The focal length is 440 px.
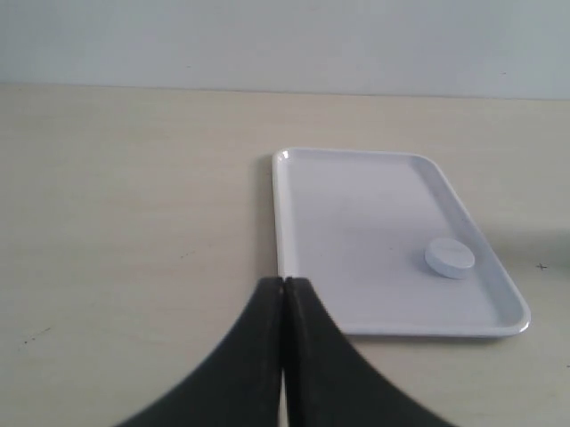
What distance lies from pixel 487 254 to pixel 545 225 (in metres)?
0.101

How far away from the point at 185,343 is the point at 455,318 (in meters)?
0.198

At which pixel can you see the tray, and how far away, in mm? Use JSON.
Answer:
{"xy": [356, 221], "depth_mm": 417}

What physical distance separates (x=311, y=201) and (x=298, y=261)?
87 millimetres

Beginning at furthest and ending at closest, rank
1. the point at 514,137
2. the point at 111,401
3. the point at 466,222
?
the point at 514,137
the point at 466,222
the point at 111,401

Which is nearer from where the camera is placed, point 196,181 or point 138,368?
point 138,368

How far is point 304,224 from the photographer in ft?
1.331

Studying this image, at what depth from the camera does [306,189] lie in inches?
17.90

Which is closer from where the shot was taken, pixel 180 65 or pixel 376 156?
pixel 376 156

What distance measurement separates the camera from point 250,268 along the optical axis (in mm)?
355

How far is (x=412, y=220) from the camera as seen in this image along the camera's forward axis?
42.8cm

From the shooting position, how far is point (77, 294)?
0.318m

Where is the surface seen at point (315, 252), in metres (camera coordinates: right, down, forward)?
(0.028, 0.050, 0.377)

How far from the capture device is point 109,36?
57.3 centimetres

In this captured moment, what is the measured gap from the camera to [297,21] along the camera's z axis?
0.594 metres

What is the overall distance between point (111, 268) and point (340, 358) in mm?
302

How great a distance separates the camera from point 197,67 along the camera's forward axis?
0.614 metres

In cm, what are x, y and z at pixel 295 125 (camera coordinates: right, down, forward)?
(1.6, -9.0, 57.5)

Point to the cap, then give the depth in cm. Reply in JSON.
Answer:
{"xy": [450, 258], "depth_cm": 36.9}
